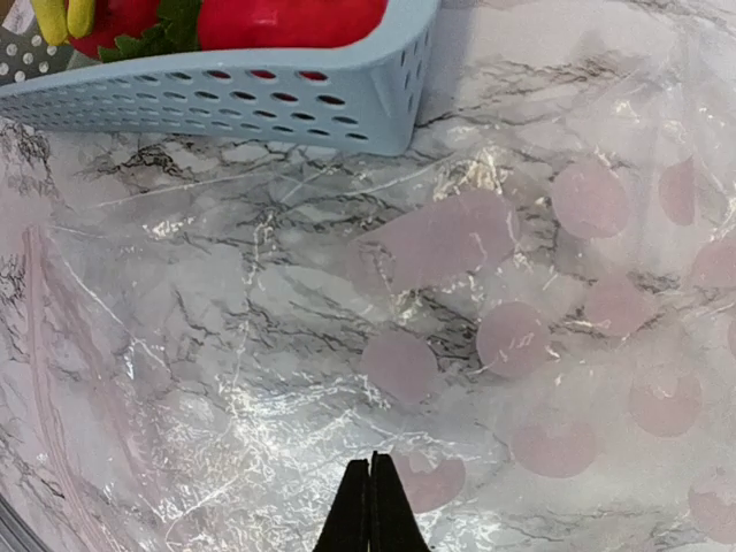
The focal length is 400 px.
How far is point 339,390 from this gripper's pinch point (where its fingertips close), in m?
0.061

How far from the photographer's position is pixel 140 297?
0.594 feet

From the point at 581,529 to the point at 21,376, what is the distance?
35.1 centimetres

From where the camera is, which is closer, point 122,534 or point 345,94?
point 345,94

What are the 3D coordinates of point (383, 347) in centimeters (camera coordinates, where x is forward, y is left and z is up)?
(15.2, -0.9, -2.9)

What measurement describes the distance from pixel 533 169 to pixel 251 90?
108mm

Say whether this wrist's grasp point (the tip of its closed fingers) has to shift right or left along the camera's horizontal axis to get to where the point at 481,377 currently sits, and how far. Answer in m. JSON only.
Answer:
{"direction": "right", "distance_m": 0.044}

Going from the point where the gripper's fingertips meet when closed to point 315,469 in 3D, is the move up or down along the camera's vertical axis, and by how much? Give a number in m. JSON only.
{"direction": "down", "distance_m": 0.032}

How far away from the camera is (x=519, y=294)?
0.463 feet

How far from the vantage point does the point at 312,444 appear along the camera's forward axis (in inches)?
6.10

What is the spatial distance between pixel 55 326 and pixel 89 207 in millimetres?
79

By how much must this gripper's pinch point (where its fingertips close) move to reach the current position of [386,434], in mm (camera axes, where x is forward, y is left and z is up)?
(54, -9, -13)

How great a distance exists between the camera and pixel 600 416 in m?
0.129

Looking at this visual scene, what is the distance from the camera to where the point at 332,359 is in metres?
0.156

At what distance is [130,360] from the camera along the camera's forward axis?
180mm

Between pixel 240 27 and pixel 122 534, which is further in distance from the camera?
pixel 122 534

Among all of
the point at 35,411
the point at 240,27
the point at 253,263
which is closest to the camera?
the point at 240,27

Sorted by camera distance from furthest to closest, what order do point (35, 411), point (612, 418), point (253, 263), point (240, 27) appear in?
point (35, 411), point (253, 263), point (612, 418), point (240, 27)

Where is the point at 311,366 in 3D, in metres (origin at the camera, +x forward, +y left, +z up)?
(0.158, 0.020, -0.038)

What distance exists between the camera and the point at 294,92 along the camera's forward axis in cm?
10.3

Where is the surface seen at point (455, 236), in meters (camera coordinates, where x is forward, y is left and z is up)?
(0.148, -0.037, 0.014)

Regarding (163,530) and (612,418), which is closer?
(612,418)

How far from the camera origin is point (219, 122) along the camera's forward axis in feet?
0.495

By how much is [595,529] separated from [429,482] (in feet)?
0.259

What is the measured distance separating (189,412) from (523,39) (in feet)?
0.763

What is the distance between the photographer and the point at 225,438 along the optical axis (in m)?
0.164

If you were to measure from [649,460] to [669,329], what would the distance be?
0.056 m
